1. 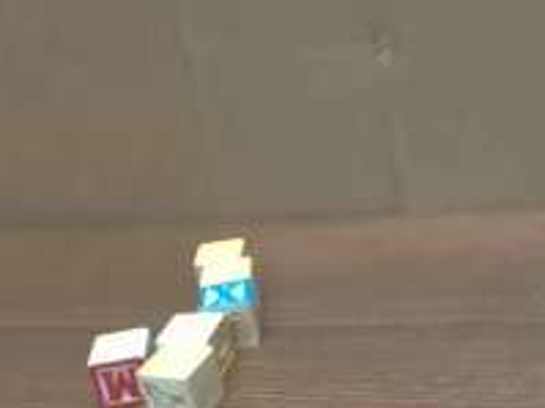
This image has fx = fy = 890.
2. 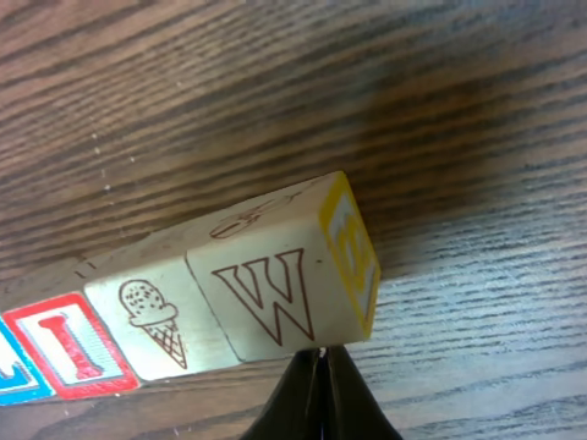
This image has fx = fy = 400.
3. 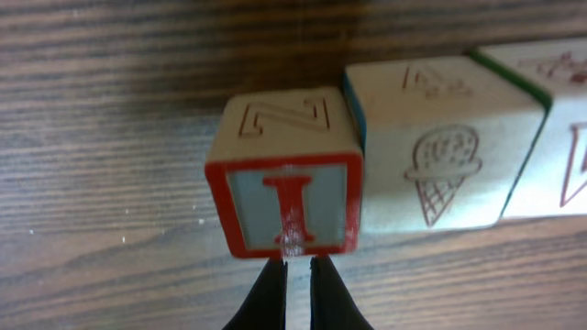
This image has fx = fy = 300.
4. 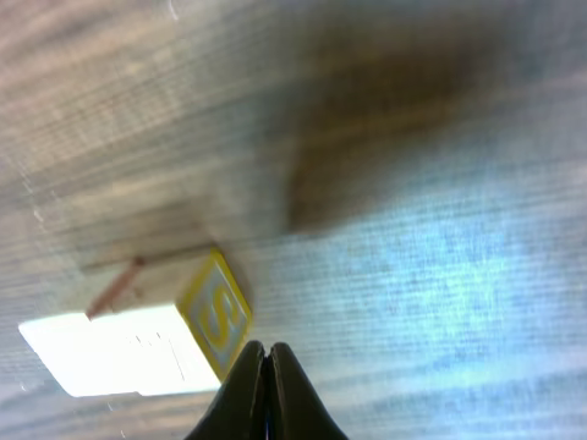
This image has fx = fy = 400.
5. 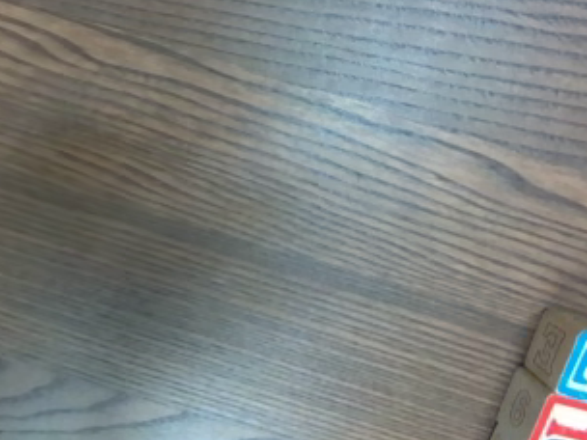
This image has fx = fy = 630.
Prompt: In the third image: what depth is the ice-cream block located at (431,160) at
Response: 54 millimeters

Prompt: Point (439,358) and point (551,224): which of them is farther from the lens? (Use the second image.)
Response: point (439,358)

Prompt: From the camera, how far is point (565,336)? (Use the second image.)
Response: 97 millimeters

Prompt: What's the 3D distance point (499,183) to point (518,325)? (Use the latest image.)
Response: 68 millimeters

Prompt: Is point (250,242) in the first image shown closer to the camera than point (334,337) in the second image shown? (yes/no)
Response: no

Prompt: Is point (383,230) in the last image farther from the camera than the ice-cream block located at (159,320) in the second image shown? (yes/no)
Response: yes

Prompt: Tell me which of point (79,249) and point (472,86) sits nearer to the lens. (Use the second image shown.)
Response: point (472,86)

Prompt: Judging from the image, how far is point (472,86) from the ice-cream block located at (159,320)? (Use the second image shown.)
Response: 86 millimeters

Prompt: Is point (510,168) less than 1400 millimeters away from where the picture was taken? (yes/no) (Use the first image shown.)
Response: yes

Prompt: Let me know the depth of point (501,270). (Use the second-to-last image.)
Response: 106 millimeters

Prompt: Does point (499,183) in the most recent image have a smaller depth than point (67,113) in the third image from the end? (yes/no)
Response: no

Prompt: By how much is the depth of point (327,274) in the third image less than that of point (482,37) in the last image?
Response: 208 millimeters

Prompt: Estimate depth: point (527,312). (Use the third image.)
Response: 144 millimeters

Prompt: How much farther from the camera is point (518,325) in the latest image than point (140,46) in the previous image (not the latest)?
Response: 213 millimeters

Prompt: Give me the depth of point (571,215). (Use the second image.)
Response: 86 millimeters

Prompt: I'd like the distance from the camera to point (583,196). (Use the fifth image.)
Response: 304 millimeters

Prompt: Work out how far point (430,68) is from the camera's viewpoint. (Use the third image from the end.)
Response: 67 millimeters

